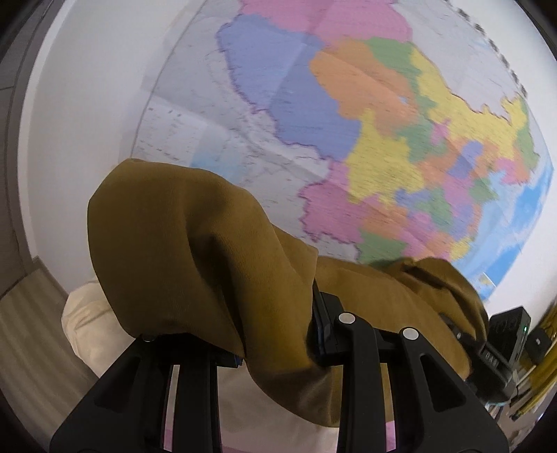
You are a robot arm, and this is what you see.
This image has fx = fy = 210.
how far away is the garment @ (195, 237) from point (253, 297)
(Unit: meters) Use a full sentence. The estimated distance from the garment @ (195, 237) to point (253, 297) is 0.028 m.
